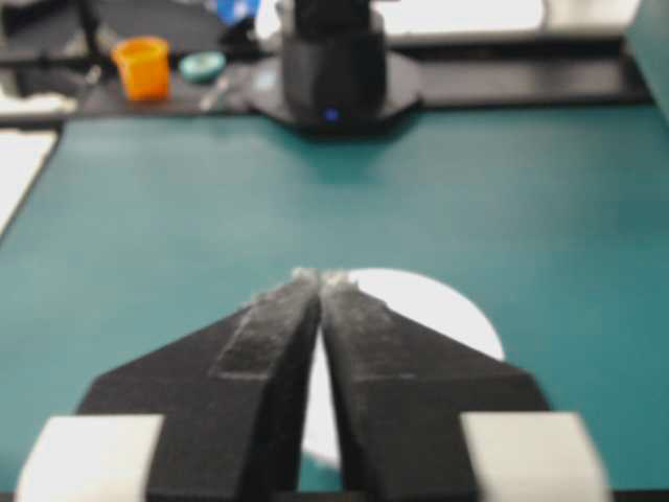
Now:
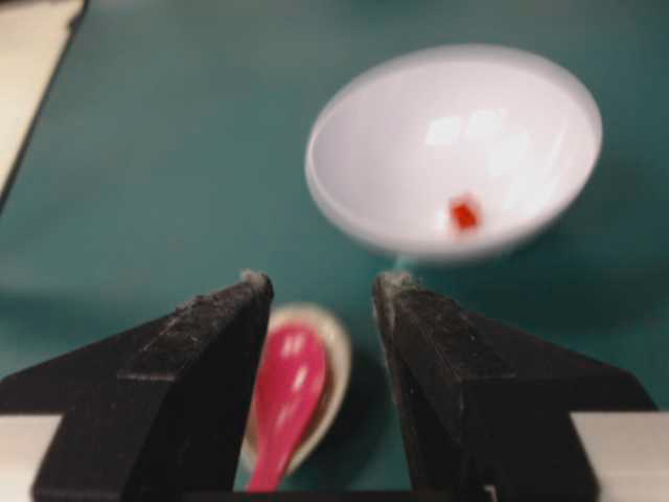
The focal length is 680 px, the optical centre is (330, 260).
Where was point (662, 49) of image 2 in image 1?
[556, 307]
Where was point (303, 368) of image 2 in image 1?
out of view
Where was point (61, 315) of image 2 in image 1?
out of view
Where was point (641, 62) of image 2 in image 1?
[539, 316]
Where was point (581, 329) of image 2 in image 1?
out of view
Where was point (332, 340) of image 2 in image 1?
out of view
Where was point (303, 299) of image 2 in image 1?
out of view
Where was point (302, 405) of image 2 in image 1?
out of view
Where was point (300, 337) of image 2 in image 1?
out of view
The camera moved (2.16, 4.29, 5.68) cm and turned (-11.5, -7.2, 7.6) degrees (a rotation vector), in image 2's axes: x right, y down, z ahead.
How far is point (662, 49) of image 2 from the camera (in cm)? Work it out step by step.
Same point in image 1: (556, 307)
Lens distortion: small
Corrected for the turn = (556, 307) rotated by (11.5, 7.2, -7.6) degrees = (654, 131)
Shift in y = 131 - 49 = 82 px
Pixels from centre = 131 - 260 = -129 px
Depth = (focal length * move down - pixels from centre * move ahead) / shift = (680 * 4.29 - (-129) * 5.68) / 82 = (2917.2 - (-732.72)) / 82 = 3649.92 / 82 = 44.5 cm
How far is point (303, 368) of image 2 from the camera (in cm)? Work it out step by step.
Same point in image 1: out of view, so can't triangulate
Estimated depth ~ 32.7 cm
